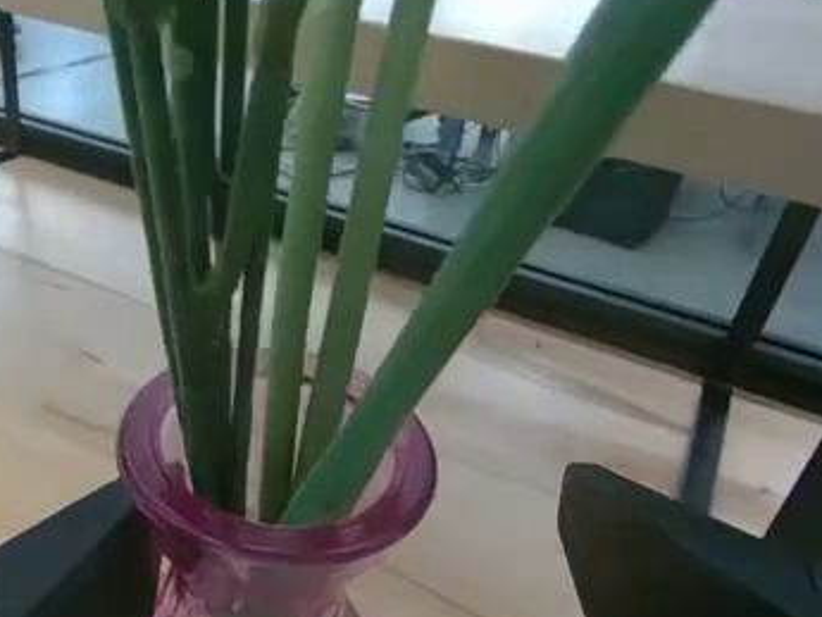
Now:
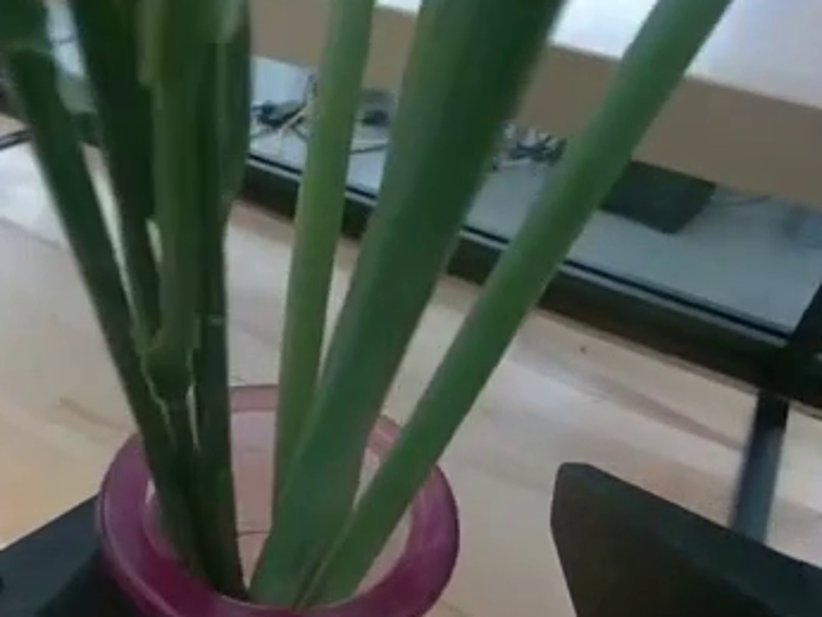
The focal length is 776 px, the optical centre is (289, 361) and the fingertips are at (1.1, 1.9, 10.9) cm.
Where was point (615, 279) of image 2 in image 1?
[572, 281]
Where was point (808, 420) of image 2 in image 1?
[749, 405]
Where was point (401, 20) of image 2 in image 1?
[376, 32]
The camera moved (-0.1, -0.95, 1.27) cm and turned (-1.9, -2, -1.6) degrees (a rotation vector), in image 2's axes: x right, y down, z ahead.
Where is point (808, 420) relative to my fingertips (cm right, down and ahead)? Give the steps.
Match in image 1: (749, 405)
Lens distortion: small
Without the rotation = (749, 405) rotated by (1.9, 2, 1.6) degrees = (785, 393)
Shift in y = 393 - 420 = -27 px
Pixels from centre = 393 - 361 = 32 px
Depth = (focal length × move down - pixels from centre × move ahead) / shift = (776 × (-0.95) - 32 × 1.27) / (-27) = (-737.2 - 40.64) / (-27) = -777.84 / (-27) = 28.8 cm
Right of the camera ≈ 19.5 cm
Down from the camera ≈ 2.2 cm
Offset = (right, down, depth) - fingertips = (19.5, 2.2, 28.8) - (1.1, 1.9, 10.9) = (18.4, 0.3, 17.9) cm
Between the fingers? no
